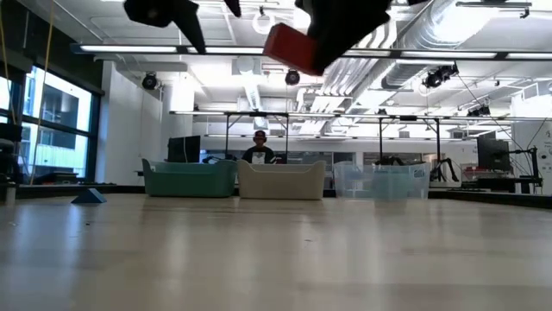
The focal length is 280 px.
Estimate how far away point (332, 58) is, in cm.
28.3
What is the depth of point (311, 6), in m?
0.31
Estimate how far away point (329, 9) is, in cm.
30.5
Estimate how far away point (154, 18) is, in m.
0.37
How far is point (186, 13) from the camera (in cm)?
31.9
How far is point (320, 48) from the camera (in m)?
0.28
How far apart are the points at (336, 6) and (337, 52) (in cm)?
4.1
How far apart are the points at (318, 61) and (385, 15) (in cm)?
7.1
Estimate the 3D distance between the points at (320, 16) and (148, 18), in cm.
21.9
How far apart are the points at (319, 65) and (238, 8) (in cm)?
11.4
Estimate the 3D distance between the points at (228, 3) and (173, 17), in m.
0.12
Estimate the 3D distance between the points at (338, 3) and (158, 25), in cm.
24.8
